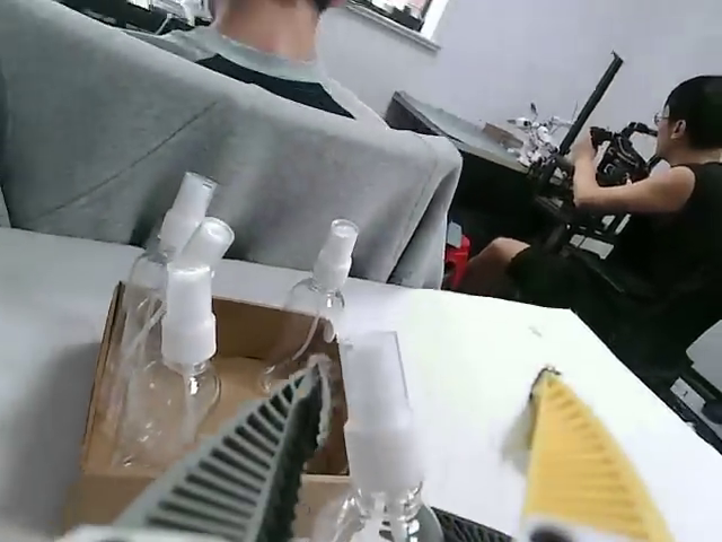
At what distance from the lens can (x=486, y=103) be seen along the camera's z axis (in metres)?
2.524

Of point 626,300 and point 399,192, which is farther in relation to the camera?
point 626,300

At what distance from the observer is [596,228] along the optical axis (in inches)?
79.83

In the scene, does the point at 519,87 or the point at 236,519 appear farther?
the point at 519,87

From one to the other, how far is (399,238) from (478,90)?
2.126m

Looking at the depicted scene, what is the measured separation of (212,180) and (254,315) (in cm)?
14.7

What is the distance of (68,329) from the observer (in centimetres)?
37.2

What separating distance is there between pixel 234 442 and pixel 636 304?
1803 millimetres

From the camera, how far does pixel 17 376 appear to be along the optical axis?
0.322 metres

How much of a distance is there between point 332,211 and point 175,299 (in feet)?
1.064

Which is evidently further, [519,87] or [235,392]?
[519,87]

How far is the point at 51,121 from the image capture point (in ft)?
1.301

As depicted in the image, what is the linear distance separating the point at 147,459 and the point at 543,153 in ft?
7.365

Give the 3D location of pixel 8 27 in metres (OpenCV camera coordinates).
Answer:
(-0.248, -0.171, 0.354)

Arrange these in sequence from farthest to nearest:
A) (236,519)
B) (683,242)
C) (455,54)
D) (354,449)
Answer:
(455,54), (683,242), (354,449), (236,519)

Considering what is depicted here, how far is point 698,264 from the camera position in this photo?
1.537m

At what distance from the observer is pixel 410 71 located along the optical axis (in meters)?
2.334

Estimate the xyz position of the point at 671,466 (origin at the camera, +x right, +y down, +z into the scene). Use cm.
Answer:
(31.7, 19.9, 52.2)

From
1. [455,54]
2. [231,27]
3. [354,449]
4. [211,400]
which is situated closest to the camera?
[354,449]

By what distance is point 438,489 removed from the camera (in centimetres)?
37.5

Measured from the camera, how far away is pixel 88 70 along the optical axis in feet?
1.248

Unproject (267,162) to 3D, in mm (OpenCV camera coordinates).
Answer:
(-86, -100, 462)

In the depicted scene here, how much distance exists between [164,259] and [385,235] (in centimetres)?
31.7
